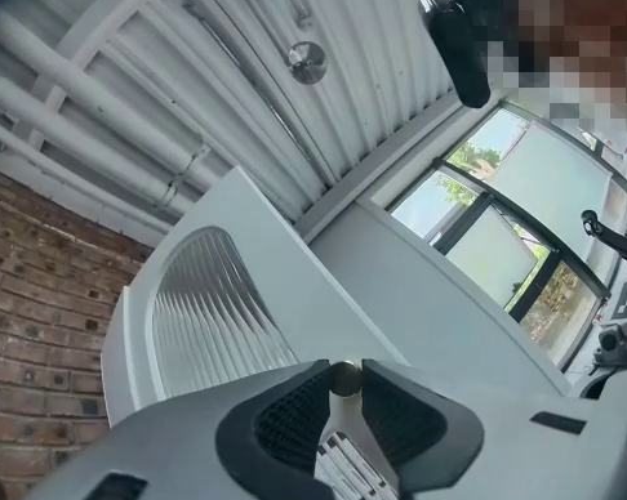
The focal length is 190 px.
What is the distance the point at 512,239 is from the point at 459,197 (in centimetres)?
63.9

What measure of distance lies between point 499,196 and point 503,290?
0.846 meters

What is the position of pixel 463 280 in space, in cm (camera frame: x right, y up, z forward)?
(98.2, -19.1, 104.2)

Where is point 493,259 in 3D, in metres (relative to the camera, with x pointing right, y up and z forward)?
(1.548, -0.061, 1.266)

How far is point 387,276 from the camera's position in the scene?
1309mm

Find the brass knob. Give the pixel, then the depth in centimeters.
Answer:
(346, 378), 10.1 centimeters

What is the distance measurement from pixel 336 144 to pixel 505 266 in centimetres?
180.0

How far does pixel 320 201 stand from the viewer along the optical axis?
5.631ft

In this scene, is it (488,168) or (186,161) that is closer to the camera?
(186,161)

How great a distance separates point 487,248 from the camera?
1.305 metres

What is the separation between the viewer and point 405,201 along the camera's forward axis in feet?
5.948

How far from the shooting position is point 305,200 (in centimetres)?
170.8

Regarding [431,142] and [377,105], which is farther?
[431,142]

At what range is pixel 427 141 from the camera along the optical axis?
61.54 inches

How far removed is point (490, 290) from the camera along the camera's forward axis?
48.61 inches

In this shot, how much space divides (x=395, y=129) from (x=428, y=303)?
1.609 m

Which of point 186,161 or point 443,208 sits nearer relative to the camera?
point 186,161

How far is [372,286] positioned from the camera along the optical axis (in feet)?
4.373
